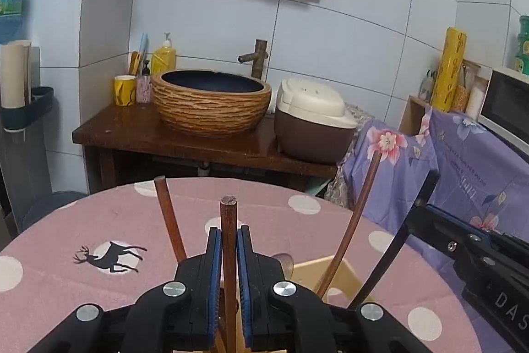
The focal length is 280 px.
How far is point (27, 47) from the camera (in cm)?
50.9
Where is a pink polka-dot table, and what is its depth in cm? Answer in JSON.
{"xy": [46, 296], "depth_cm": 28.3}
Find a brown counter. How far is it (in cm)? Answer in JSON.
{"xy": [137, 135], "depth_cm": 76.0}
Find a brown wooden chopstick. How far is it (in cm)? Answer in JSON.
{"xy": [229, 223], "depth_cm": 11.5}
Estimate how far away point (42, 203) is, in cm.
79.9
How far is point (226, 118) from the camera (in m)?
0.758
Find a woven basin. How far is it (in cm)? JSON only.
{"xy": [213, 101], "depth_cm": 72.1}
